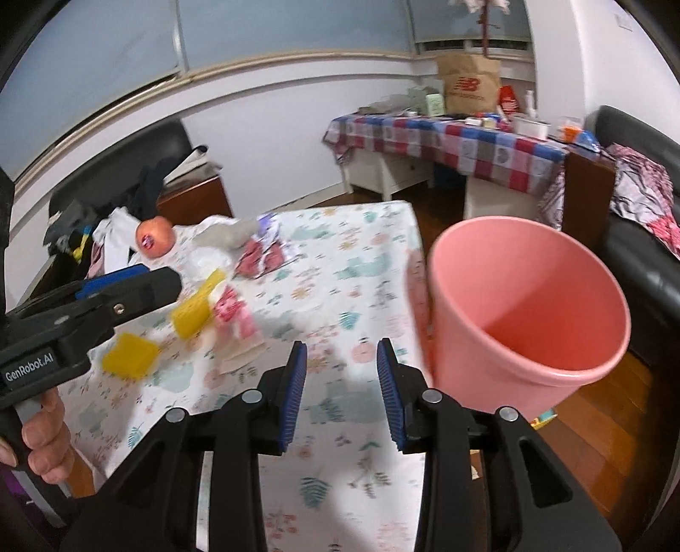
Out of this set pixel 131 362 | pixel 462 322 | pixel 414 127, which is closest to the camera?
pixel 462 322

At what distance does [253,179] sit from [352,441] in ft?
4.823

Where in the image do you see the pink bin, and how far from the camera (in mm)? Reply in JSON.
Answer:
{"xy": [527, 314], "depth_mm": 309}

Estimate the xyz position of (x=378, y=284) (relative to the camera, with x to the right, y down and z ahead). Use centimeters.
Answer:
(3.8, 0.5, 27.2)

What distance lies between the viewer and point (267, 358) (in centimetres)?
22.1

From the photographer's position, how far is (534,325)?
29.9cm

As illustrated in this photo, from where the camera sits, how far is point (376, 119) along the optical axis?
1151 mm

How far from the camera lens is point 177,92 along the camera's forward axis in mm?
811

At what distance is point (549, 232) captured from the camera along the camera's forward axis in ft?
0.803

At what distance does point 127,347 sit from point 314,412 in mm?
242

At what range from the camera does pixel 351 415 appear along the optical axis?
6.62 inches

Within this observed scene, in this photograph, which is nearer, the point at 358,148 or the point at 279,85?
the point at 279,85

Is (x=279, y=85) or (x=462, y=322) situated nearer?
(x=462, y=322)

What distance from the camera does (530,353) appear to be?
0.305 m

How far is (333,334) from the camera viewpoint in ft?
0.762

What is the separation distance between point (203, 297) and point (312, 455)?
0.620 feet

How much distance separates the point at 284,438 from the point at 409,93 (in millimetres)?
1612

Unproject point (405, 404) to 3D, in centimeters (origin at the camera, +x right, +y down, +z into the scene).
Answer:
(2.1, 4.0, 7.6)
